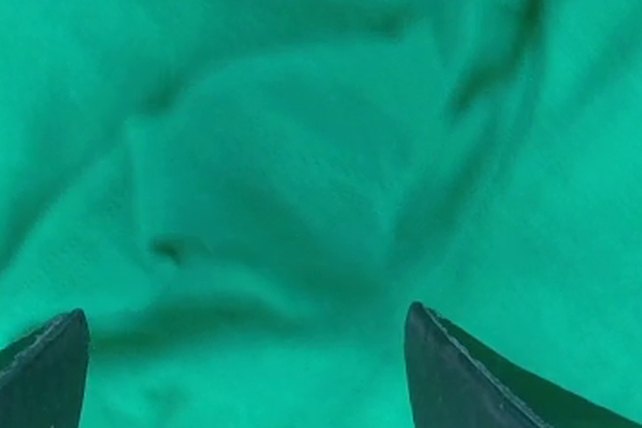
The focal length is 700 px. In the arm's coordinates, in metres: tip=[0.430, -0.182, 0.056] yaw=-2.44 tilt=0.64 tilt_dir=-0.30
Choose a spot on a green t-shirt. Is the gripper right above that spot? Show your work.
Green t-shirt: at (238, 83)
Where the gripper would land: (288, 274)
Error right in the picture: about -0.012 m
Error up in the picture: about 0.046 m
Picture right, in the arm's axes = (cos(yaw), sin(yaw)) = (cos(-2.44), sin(-2.44)) = (-0.764, -0.645)
Picture up, in the arm's axes = (-sin(yaw), cos(yaw)) = (0.645, -0.764)
Move = error right * picture right + error up * picture up = -0.012 * (-0.764, -0.645) + 0.046 * (0.645, -0.764) = (0.039, -0.027) m
Goal = tip + move = (0.430, -0.182) + (0.039, -0.027) = (0.469, -0.209) m
Length of the move = sqrt(0.039^2 + (-0.027)^2) = 0.047 m
Lined up (within 0.02 m)? 0.047 >= 0.02, so no
